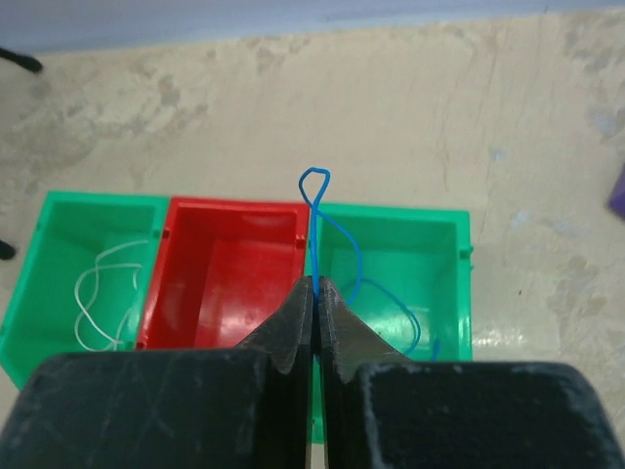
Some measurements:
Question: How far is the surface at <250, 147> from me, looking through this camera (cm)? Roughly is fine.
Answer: 42 centimeters

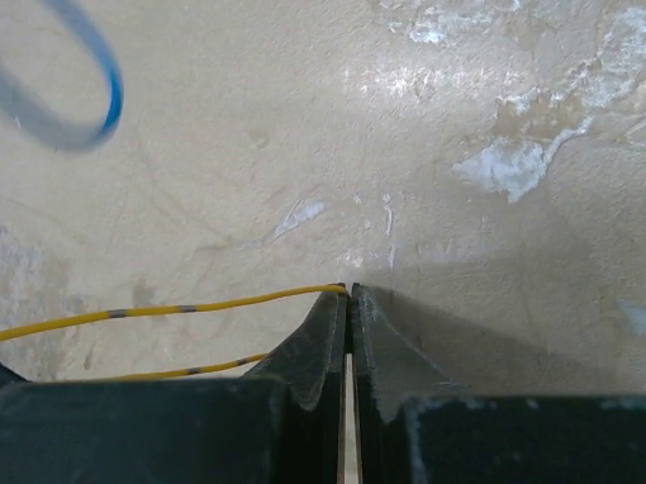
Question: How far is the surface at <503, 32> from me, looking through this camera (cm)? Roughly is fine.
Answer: 12 centimeters

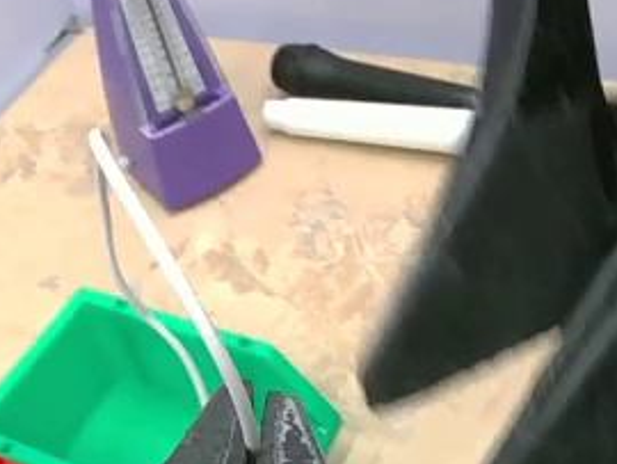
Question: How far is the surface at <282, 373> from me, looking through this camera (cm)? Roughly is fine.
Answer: 51 centimeters

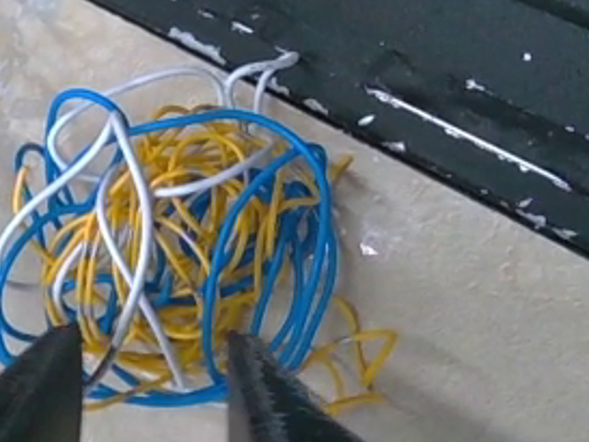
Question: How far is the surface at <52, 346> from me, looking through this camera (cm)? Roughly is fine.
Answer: 13 centimeters

